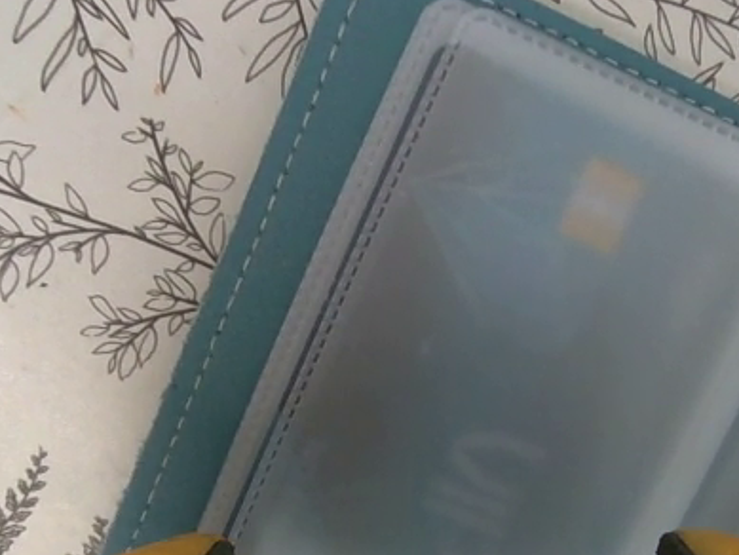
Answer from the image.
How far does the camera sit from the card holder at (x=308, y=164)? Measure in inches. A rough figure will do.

4

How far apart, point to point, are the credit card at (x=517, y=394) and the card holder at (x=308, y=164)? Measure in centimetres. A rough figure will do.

4

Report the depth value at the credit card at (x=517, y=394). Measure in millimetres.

102

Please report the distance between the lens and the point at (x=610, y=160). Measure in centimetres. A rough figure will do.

10

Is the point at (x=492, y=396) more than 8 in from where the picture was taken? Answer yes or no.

no

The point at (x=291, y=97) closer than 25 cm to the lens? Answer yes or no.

yes

